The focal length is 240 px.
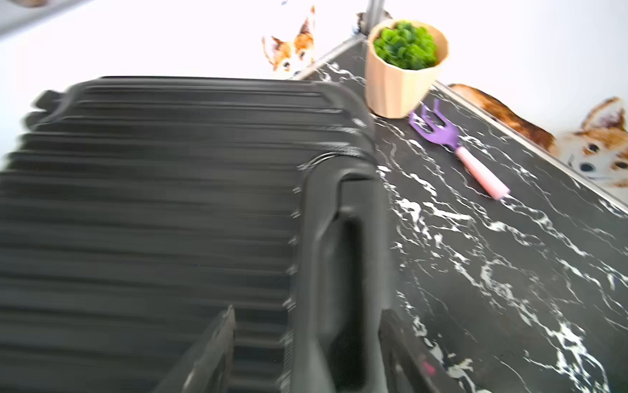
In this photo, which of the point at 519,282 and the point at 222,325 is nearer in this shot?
the point at 222,325

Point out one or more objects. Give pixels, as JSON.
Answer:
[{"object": "moulded handle", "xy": [311, 238]}]

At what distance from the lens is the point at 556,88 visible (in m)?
0.455

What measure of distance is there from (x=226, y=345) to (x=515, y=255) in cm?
47.0

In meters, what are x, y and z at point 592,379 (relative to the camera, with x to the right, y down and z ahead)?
(0.362, 0.221, 0.330)

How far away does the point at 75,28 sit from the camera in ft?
0.937

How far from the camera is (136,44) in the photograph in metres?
0.335

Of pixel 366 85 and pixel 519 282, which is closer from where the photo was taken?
pixel 519 282

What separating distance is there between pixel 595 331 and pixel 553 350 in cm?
7.1

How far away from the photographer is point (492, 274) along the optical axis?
379 mm

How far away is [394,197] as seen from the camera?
42.9 centimetres

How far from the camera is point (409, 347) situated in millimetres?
72

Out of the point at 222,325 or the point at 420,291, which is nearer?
the point at 222,325

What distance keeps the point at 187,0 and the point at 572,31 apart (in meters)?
0.619

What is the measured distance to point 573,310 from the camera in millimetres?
361

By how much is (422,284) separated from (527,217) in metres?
0.223

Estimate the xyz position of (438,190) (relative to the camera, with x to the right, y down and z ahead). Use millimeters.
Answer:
(223, -11, 435)

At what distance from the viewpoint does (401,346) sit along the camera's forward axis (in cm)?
7.4
